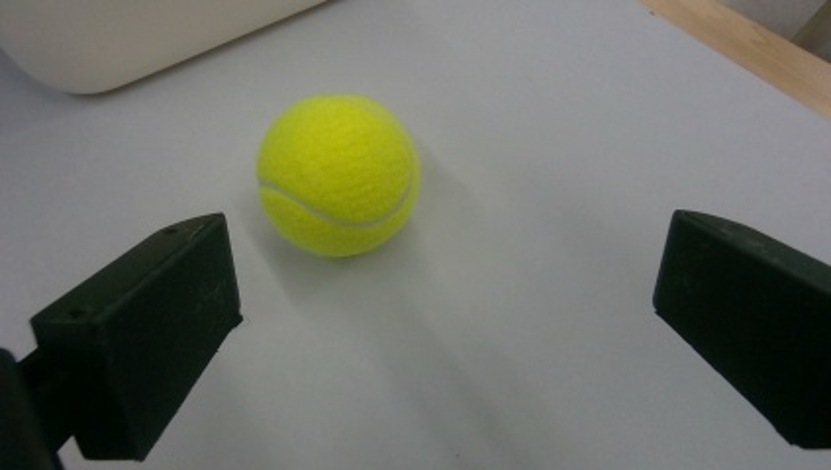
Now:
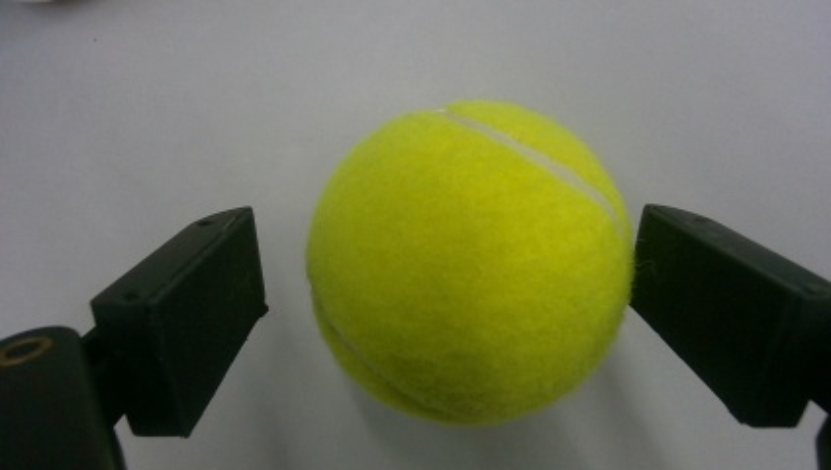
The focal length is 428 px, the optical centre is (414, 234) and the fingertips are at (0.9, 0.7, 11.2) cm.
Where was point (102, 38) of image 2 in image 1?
[122, 112]
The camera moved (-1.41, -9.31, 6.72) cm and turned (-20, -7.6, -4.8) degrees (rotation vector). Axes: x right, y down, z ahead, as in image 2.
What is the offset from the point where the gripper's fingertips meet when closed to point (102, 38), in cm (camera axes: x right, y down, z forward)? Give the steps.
In image 1: (122, 112)
Lens distortion: small
Corrected for the turn = (122, 112) rotated by (20, 7.6, 4.8) degrees = (173, -82)
Disparity in y = -82 - 38 = -120 px
Pixels from centre = -82 - 234 = -316 px
Depth = (focal length × move down - pixels from centre × move ahead) / disparity = (428 × (-9.31) - (-316) × 6.72) / (-120) = (-3984.68 - (-2123.52)) / (-120) = -1861.16 / (-120) = 15.5 cm
Right of the camera = (x - centre x) × depth / focal length = (102 - 414) × 15.5 / 428 = -11.3 cm
Down from the camera = (y - centre y) × depth / focal length = (38 - 234) × 15.5 / 428 = -7.1 cm
Offset = (right, down, depth) - fingertips = (-11.3, -7.1, 15.5) - (0.9, 0.7, 11.2) = (-12.2, -7.8, 4.3) cm
Would closing now pinch that exact spot? no
